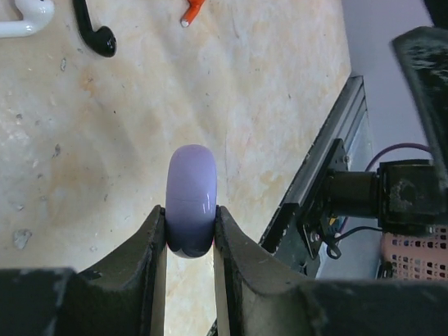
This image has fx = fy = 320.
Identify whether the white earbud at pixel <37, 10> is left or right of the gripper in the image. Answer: Left, I think.
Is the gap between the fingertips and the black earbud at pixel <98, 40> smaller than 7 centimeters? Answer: Nope.
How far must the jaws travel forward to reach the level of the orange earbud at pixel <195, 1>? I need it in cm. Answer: Estimated 15 centimeters.
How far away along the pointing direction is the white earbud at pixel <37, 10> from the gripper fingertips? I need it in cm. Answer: Something like 6 centimeters.
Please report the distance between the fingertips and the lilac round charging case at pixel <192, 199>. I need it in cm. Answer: Roughly 3 centimeters.
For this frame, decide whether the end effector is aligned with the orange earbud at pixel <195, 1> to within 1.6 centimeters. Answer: Nope.
